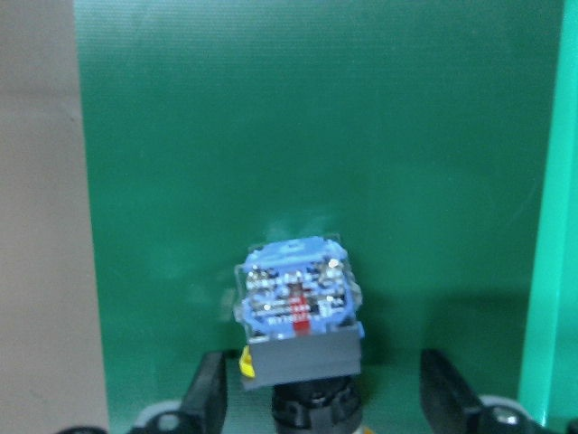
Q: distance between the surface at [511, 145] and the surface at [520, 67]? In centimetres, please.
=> 2.3
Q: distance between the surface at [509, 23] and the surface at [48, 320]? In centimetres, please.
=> 25.1
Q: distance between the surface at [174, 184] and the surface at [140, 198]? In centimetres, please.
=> 1.2
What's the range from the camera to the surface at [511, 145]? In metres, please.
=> 0.128
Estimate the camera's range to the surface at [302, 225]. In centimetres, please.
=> 13.7
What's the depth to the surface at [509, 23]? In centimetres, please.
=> 12.2
